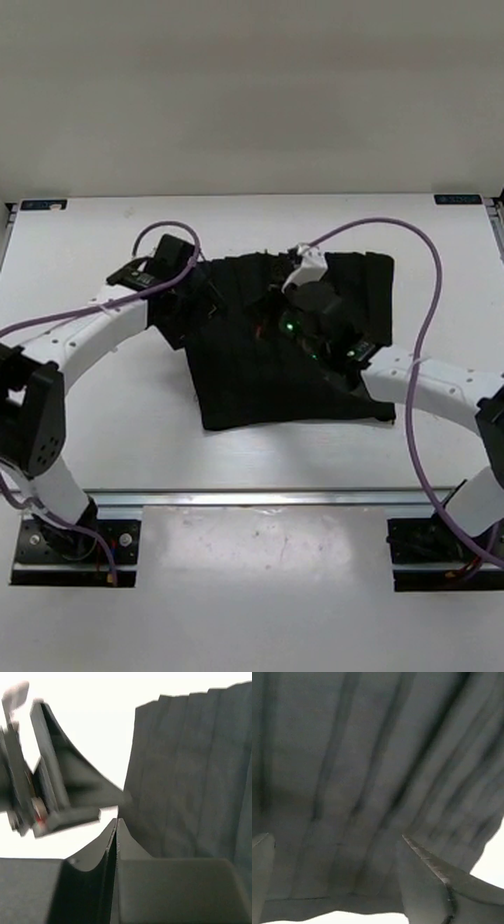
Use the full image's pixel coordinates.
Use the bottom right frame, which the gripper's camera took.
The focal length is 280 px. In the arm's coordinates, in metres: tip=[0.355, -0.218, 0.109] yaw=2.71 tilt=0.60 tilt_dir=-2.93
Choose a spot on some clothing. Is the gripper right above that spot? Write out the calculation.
Clothing: at (356, 741)
Spot straight below the gripper: (282, 778)
Offset right in the image ≈ 0.065 m
Offset up in the image ≈ 0.019 m
Image right, in the arm's axes = (cos(yaw), sin(yaw)) = (cos(2.71), sin(2.71)) = (-0.908, 0.418)
Image up, in the arm's axes = (-sin(yaw), cos(yaw)) = (-0.418, -0.908)
Move = offset right · image right + offset up · image up = 0.065 · (-0.908, 0.418) + 0.019 · (-0.418, -0.908) = (-0.067, 0.010) m
Goal = tip + move = (0.355, -0.218) + (-0.067, 0.010) = (0.288, -0.208) m
Distance to move = √((-0.067)² + 0.010²) = 0.068 m
Lined up (within 0.02 m)? 0.068 ≥ 0.02, so no
